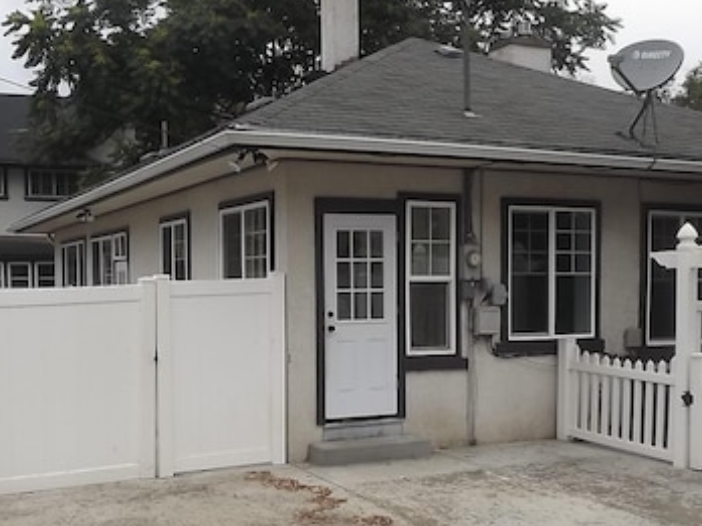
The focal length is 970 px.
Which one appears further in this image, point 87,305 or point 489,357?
point 489,357

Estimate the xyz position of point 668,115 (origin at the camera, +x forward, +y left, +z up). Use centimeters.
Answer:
(1225, -384, 176)

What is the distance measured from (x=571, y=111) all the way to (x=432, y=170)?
2.64 meters

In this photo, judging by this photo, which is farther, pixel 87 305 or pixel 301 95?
pixel 301 95

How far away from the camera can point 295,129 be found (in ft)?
25.7

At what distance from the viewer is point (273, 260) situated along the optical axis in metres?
8.68

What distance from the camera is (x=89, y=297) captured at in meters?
7.45

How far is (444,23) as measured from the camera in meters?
22.0

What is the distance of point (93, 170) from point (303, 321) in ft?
55.0

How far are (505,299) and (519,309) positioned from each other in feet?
1.22

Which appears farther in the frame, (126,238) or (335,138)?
(126,238)

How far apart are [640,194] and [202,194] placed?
4.60 m

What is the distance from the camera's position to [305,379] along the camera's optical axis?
8452 millimetres

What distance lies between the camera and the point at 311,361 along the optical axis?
27.8ft

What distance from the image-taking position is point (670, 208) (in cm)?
1050

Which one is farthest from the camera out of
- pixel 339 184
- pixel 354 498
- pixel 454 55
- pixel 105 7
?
pixel 105 7

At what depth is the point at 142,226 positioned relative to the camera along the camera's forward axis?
1308 cm

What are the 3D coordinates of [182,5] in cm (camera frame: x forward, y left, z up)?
(2040, 351, 534)

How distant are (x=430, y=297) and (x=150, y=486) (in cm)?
325

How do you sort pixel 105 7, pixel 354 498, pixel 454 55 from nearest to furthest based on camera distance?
1. pixel 354 498
2. pixel 454 55
3. pixel 105 7

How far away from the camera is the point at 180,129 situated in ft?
70.4

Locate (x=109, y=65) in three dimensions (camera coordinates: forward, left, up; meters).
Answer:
(20.41, 5.06, 4.13)

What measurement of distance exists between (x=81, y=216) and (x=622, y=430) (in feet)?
32.1
